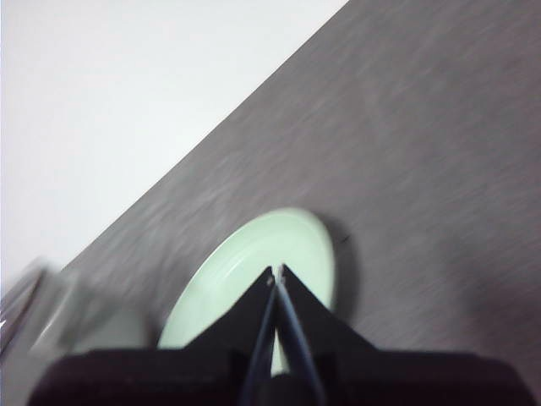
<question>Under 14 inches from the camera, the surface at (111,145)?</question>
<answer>no</answer>
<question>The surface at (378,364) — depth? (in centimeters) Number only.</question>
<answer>5.6</answer>
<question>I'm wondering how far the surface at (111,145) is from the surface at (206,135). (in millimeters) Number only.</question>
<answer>208</answer>
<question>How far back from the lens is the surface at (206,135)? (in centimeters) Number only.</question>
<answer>82.9</answer>
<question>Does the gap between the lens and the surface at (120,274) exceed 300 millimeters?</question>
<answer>yes</answer>
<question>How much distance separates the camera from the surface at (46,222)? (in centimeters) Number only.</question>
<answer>94.7</answer>
